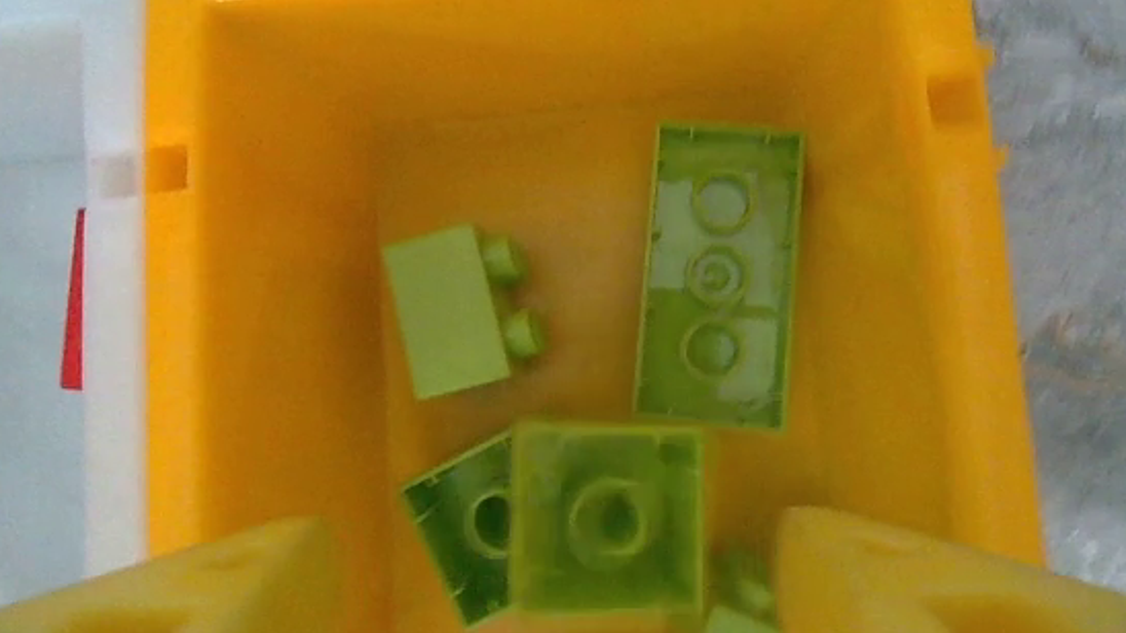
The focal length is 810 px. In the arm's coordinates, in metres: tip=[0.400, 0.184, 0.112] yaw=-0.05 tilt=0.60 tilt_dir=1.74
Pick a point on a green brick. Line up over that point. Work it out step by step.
Green brick: pixel (607, 520)
Going straight down, the gripper lands at: (599, 479)
Gap right in the picture ≈ 0.001 m
Gap up in the picture ≈ -0.008 m
Picture right, in the arm's axes = (cos(yaw), sin(yaw)) = (cos(-0.05), sin(-0.05)) = (0.999, -0.050)
Picture up, in the arm's axes = (-sin(yaw), cos(yaw)) = (0.050, 0.999)
Move = gap right × picture right + gap up × picture up = 0.001 × (0.999, -0.050) + (-0.008) × (0.050, 0.999) = (0.001, -0.008) m
Goal = tip + move = (0.400, 0.184) + (0.001, -0.008) = (0.401, 0.176) m
Distance to move = √(0.001² + (-0.008)²) = 0.008 m
Lined up before the move (within 0.02 m)? 0.008 < 0.02, so yes
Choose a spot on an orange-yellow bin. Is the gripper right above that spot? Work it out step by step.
Orange-yellow bin: pixel (257, 1)
Going straight down, the gripper lands at: (599, 479)
Gap right in the picture ≈ -0.046 m
Gap up in the picture ≈ 0.077 m
Picture right, in the arm's axes = (cos(yaw), sin(yaw)) = (cos(-0.05), sin(-0.05)) = (0.999, -0.050)
Picture up, in the arm's axes = (-sin(yaw), cos(yaw)) = (0.050, 0.999)
Move = gap right × picture right + gap up × picture up = -0.046 × (0.999, -0.050) + 0.077 × (0.050, 0.999) = (-0.042, 0.079) m
Goal = tip + move = (0.400, 0.184) + (-0.042, 0.079) = (0.358, 0.263) m
Distance to move = √((-0.042)² + 0.079²) = 0.089 m
Lined up (within 0.02 m)? 0.089 ≥ 0.02, so no
